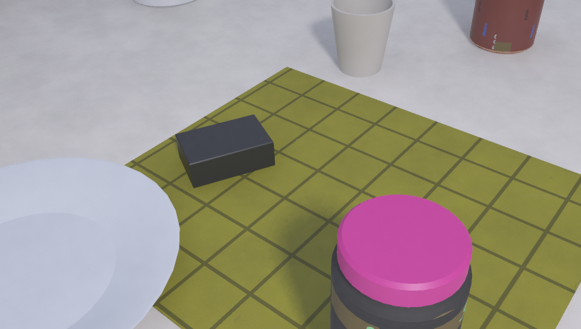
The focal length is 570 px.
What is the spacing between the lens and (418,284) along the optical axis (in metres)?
0.24

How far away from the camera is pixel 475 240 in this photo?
425mm

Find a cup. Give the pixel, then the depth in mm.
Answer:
(361, 34), 589 mm

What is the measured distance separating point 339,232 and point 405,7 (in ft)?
1.91

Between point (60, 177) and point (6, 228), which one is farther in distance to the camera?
point (60, 177)

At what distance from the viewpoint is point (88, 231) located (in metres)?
0.44

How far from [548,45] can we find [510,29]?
0.229 feet

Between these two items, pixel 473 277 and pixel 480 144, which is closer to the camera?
pixel 473 277

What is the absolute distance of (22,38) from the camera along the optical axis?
739 mm

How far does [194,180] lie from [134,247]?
0.277 feet

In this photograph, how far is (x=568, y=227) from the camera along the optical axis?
1.420 ft

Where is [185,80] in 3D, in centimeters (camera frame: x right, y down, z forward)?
(-11.8, -9.4, 63.5)

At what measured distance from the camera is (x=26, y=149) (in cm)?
54.1

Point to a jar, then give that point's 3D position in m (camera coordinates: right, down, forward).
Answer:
(400, 266), at (0.048, 0.044, 0.247)

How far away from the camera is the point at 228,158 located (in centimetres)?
48.0

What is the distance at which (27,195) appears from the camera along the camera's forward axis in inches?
18.44

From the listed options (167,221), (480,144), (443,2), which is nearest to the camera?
(167,221)

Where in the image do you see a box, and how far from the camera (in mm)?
(225, 150), 481 mm

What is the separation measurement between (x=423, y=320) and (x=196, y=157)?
275 mm

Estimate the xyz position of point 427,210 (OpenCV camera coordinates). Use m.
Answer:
(0.066, 0.022, 0.275)
